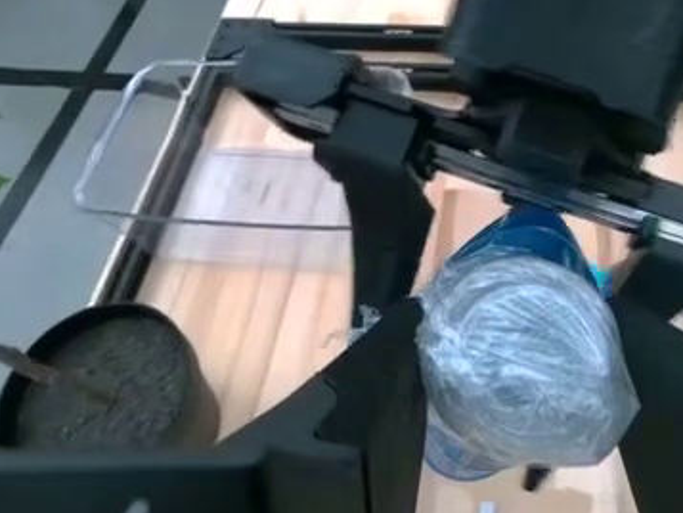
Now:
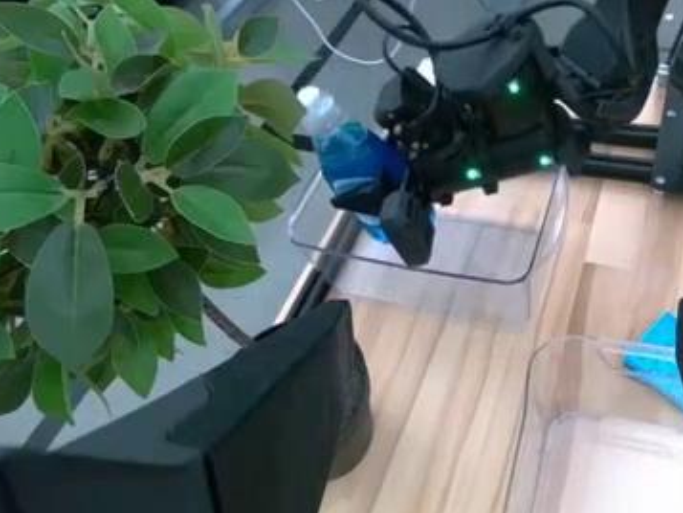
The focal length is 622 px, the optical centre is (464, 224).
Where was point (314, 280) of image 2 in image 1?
[129, 251]
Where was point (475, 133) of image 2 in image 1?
hidden
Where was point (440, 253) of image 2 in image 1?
[279, 204]
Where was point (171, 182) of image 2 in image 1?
out of view
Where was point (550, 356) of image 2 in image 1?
hidden
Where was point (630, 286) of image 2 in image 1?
[496, 209]
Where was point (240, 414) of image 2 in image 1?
on the gripper
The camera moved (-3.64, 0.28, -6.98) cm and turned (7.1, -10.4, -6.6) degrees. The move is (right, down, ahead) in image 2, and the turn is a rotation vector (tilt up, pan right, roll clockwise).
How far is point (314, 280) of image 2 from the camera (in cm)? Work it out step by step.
In image 1: (129, 251)
Lens distortion: small
Corrected for the turn = (129, 251) rotated by (-7.1, 10.4, 6.6) degrees = (256, 294)
Disparity in x = 256 - 314 = -58 px
Pixels from centre = 256 - 464 = -208 px
Depth = (focal length * move right - pixels from centre * move ahead) / disparity = (622 * (-3.64) - (-208) * (-6.98)) / (-58) = (-2264.08 - 1451.84) / (-58) = -3715.92 / (-58) = 64.1 cm
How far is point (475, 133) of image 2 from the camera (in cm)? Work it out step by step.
In image 1: hidden, so can't triangulate
Estimated depth ≈ 47.8 cm
